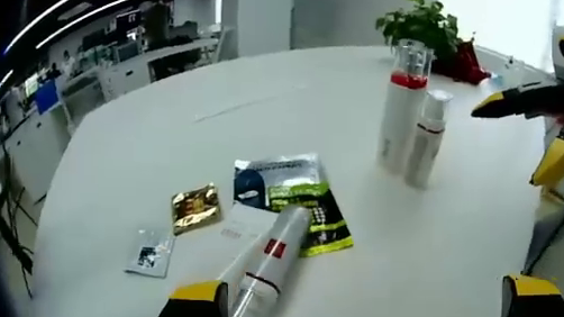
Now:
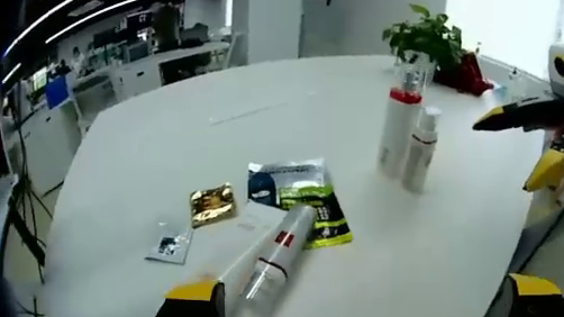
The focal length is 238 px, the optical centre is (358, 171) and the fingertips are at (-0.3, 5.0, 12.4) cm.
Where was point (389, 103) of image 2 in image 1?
[390, 89]
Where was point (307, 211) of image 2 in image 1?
[300, 214]
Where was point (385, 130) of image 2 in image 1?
[386, 120]
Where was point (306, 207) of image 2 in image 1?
[298, 208]
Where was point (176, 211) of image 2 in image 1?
[156, 218]
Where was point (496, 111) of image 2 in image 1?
[495, 97]
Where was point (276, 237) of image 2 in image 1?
[266, 246]
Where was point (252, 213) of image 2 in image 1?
[237, 218]
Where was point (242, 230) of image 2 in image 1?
[227, 237]
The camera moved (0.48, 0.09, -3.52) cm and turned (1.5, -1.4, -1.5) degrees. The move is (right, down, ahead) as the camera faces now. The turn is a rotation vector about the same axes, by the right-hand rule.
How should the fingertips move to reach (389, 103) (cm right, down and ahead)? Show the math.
Same point in image 1: (390, 89)
Lens distortion: small
Corrected for the turn = (390, 89) rotated by (-1.5, 1.4, 1.5) degrees = (398, 97)
Shift in x = 398 - 389 = 9 px, too small to triangulate
Depth: about 31.5 cm
Right of the camera: about 4.2 cm
Down from the camera: about -9.2 cm
Offset = (right, down, depth) - fingertips = (4.2, -9.2, 31.5) - (-0.3, 5.0, 12.4) = (4.5, -14.2, 19.1) cm
Is that point where the fingertips would close? no
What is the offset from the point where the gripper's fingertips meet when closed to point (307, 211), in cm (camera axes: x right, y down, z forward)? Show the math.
Same point in image 1: (300, 214)
Lens distortion: small
Corrected for the turn = (300, 214) rotated by (-1.5, 1.4, 1.5) degrees = (305, 219)
Shift in y = 219 - 211 = 8 px, too small to triangulate
Depth: about 24.6 cm
Right of the camera: about -5.5 cm
Down from the camera: about 4.3 cm
Offset = (right, down, depth) - fingertips = (-5.5, 4.3, 24.6) - (-0.3, 5.0, 12.4) = (-5.2, -0.7, 12.2) cm
Is that point where the fingertips would close? no
